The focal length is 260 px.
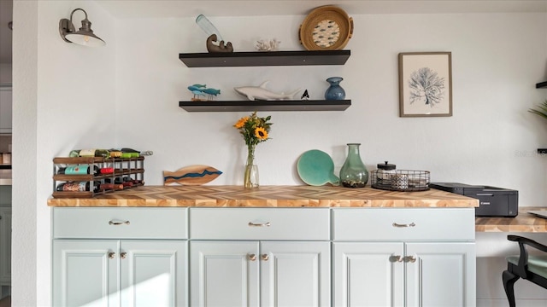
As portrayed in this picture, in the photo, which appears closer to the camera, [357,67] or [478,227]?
[478,227]

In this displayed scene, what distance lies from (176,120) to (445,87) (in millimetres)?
2111

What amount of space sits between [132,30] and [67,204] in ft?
4.66

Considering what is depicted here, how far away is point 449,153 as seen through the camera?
2027 mm

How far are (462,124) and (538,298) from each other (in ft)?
4.73

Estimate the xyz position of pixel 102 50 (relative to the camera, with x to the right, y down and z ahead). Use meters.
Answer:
(-1.28, -0.77, 1.95)

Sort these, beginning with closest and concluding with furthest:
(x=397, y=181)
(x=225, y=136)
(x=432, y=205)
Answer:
(x=432, y=205) < (x=397, y=181) < (x=225, y=136)

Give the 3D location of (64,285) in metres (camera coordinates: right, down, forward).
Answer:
(-1.20, 0.76, 1.50)

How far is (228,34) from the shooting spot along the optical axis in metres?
2.08

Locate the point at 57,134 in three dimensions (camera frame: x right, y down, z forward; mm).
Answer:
(-1295, -115, 1570)

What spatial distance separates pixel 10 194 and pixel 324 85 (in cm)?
254

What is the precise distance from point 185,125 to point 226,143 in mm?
365

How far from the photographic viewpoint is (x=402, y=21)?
2.04 m

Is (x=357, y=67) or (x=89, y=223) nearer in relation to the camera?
(x=89, y=223)

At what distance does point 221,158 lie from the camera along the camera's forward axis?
2092mm

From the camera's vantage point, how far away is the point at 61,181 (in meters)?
1.56

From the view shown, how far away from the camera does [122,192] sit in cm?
172

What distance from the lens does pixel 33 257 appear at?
1448 millimetres

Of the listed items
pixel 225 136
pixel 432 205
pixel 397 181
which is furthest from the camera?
pixel 225 136

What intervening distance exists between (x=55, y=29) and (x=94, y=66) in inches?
13.4

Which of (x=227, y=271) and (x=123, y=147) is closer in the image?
(x=227, y=271)

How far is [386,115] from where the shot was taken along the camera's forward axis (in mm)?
2047

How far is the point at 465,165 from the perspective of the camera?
202 centimetres
